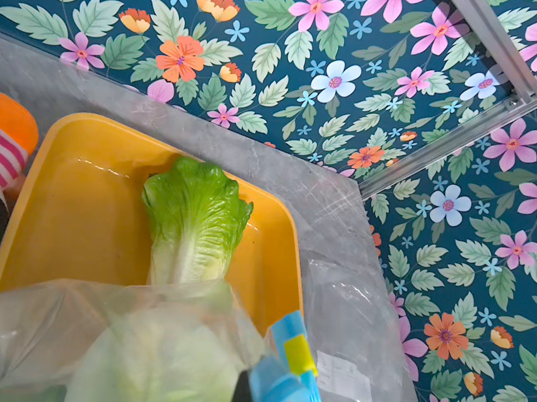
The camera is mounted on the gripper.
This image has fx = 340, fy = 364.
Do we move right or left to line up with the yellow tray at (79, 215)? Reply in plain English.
The yellow tray at (79, 215) lies to the gripper's left.
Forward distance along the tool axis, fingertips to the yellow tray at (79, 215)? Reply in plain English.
Along the gripper's pointing direction, the yellow tray at (79, 215) lies ahead of the fingertips by 11.0 inches.
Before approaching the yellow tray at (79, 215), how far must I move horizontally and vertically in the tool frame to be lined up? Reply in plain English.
To line the gripper up with the yellow tray at (79, 215) in its own frame, it should move 8.5 inches to the left and 4.3 inches down.
